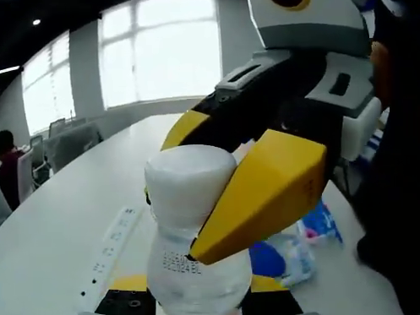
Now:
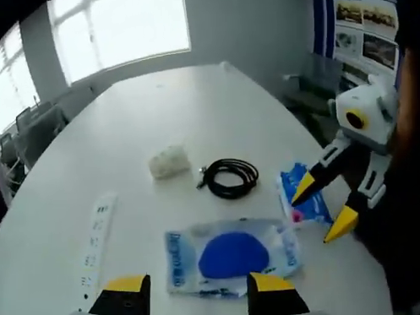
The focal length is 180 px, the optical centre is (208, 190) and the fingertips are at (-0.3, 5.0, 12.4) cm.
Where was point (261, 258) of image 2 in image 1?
[279, 263]
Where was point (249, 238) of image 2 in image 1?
[269, 248]
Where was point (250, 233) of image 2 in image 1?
[270, 245]
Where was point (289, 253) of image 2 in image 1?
[304, 260]
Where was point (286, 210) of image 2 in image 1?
[300, 228]
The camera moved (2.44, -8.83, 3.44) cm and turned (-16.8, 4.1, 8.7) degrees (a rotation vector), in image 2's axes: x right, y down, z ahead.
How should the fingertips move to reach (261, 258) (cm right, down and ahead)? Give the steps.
In image 1: (279, 263)
Lens distortion: large, but it mostly cancels out here
With the camera's turn undone = (279, 263) rotated by (16.8, -4.1, -8.7) degrees = (266, 196)
Parallax in y = 196 − 258 = -62 px
Pixels from centre = 196 − 190 = 6 px
Depth = (focal length × move down − pixels from centre × move ahead) ÷ parallax = (180 × (-8.83) − 6 × 3.44) ÷ (-62) = (-1589.4 − 20.64) ÷ (-62) = -1610.04 ÷ (-62) = 26.0 cm
Right of the camera ≈ 8.4 cm
Down from the camera ≈ 10.8 cm
From the fingertips = (right, down, depth) − fingertips = (8.4, 10.8, 26.0) − (-0.3, 5.0, 12.4) = (8.7, 5.8, 13.6) cm
Between the fingers? no
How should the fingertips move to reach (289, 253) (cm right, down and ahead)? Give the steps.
In image 1: (304, 260)
Lens distortion: large, but it mostly cancels out here
With the camera's turn undone = (304, 260) rotated by (16.8, -4.1, -8.7) degrees = (288, 190)
Parallax in y = 190 − 253 = -63 px
Pixels from centre = 190 − 190 = 0 px
Depth = (focal length × move down − pixels from centre × move ahead) ÷ parallax = (180 × (-8.83) − 0 × 3.44) ÷ (-63) = (-1589.4 − 0) ÷ (-63) = -1589.4 ÷ (-63) = 25.2 cm
Right of the camera ≈ 12.9 cm
Down from the camera ≈ 10.1 cm
From the fingertips = (right, down, depth) − fingertips = (12.9, 10.1, 25.2) − (-0.3, 5.0, 12.4) = (13.2, 5.1, 12.8) cm
Between the fingers? no
